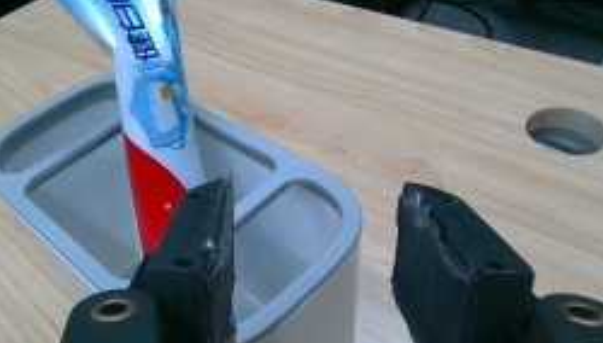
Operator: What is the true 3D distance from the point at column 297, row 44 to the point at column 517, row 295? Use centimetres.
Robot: 40.9
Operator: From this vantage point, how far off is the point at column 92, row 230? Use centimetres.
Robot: 20.6
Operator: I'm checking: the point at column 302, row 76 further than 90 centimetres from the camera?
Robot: No.
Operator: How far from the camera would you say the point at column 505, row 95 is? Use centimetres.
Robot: 38.7
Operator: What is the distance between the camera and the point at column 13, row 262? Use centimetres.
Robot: 30.5
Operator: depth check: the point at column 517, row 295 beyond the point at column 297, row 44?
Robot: No.
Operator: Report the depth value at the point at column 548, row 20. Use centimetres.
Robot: 170.2
